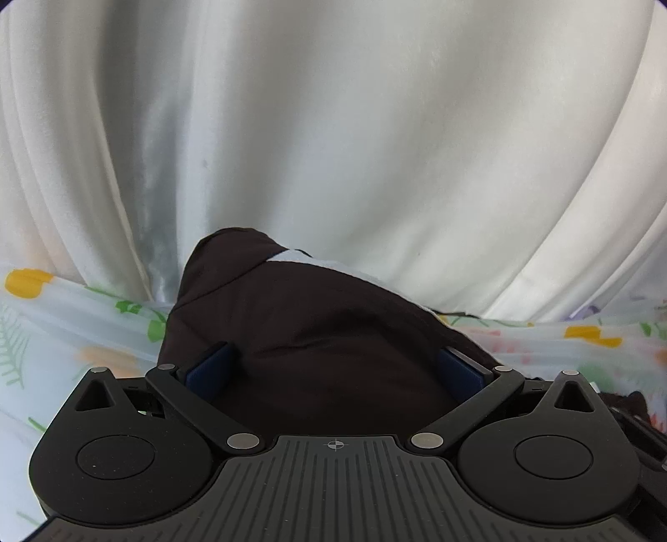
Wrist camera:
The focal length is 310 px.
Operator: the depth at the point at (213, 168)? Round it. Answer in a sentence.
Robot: Along the camera's viewing axis, the point at (213, 168) is 0.19 m out.
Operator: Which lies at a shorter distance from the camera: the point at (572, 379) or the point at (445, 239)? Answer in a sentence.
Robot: Of the point at (572, 379) and the point at (445, 239), the shallower in depth is the point at (572, 379).
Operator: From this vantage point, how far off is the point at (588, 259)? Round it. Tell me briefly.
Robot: The point at (588, 259) sits 0.27 m from the camera.
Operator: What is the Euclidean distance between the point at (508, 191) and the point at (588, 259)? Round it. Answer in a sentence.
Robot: As the crow flies, the point at (508, 191) to the point at (588, 259) is 0.16 m.
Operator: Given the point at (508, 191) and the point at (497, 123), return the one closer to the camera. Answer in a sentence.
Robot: Of the point at (497, 123) and the point at (508, 191), the one nearer the lens is the point at (497, 123).
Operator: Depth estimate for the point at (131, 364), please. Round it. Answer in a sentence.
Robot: The point at (131, 364) lies at roughly 0.17 m from the camera.
